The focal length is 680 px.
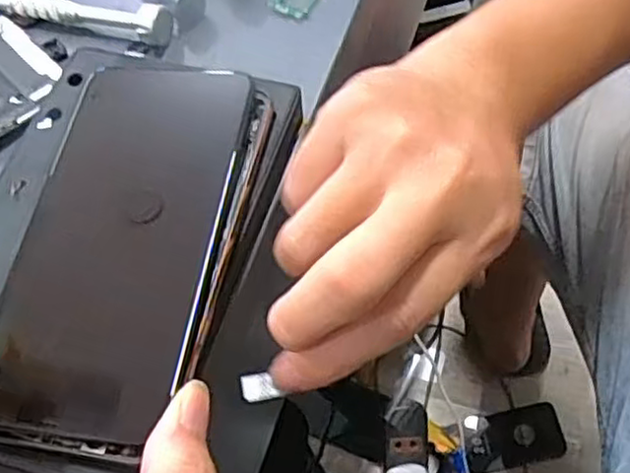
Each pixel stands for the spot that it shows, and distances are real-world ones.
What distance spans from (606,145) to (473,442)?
542 mm

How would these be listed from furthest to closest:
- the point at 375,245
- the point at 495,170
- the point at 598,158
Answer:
1. the point at 598,158
2. the point at 495,170
3. the point at 375,245

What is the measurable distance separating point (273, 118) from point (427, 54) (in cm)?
7.1

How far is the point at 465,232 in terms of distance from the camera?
23.0 centimetres

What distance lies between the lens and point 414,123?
23.6 centimetres

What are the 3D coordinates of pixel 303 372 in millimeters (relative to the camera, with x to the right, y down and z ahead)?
(-3, 48, 238)

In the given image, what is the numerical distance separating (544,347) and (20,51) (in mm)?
814

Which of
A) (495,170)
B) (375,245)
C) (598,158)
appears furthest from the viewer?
(598,158)

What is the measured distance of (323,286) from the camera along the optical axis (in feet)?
0.685

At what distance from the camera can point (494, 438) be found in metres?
0.918

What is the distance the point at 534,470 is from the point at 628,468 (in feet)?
1.670

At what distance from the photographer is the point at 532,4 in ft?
0.974

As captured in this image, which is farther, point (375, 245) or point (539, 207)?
point (539, 207)

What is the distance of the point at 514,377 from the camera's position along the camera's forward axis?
952mm

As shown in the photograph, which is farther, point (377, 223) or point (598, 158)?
point (598, 158)

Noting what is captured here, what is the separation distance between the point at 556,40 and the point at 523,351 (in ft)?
2.394

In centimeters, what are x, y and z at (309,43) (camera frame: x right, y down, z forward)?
(-0.2, -9.3, 33.3)

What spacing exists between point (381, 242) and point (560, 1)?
0.164 meters

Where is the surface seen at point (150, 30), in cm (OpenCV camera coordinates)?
(-7.6, -9.7, 33.1)

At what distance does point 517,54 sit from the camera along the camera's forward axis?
29.3 centimetres

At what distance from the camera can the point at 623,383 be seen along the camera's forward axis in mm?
478

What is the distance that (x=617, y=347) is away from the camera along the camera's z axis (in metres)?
0.488
